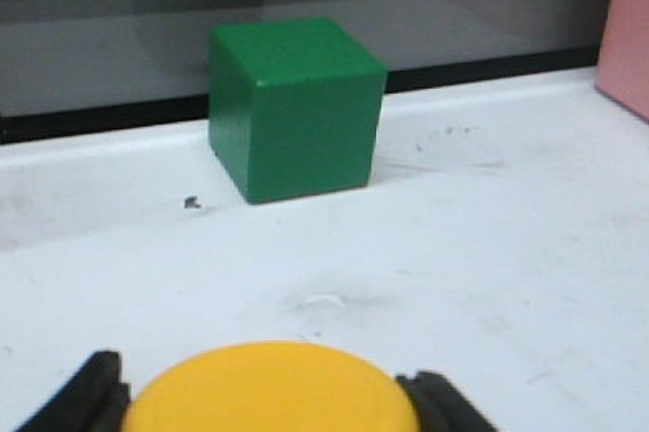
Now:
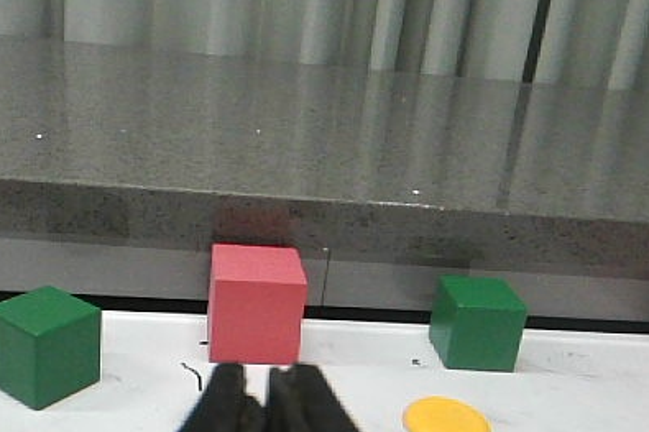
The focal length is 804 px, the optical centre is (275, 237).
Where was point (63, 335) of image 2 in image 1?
out of view
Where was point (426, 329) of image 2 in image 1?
[204, 131]
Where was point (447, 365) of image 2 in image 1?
[251, 198]
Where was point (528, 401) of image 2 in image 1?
[406, 243]
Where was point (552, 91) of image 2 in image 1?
out of view
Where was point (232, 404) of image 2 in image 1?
on the gripper
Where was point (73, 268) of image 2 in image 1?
out of view
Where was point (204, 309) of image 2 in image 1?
out of view
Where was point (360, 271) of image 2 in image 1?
[58, 40]
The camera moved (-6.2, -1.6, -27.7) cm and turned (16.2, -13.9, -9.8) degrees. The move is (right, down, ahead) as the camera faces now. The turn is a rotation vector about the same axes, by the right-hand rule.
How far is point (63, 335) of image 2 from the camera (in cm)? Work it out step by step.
In image 1: out of view, so can't triangulate
Depth ≈ 46.0 cm
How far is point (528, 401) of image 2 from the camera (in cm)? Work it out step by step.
In image 1: (406, 243)
Lens distortion: small
Corrected for the turn = (406, 243) rotated by (-16.2, 13.9, 9.8) degrees = (607, 531)
Shift in y = 531 − 401 = 130 px
Pixels from centre = 531 − 237 = 294 px
Depth = (focal length × move down − pixels from centre × move ahead) / shift = (804 × (-1.6) − 294 × (-27.7)) / 130 = (-1286.4 − (-8143.8)) / 130 = 6857.4 / 130 = 52.7 cm
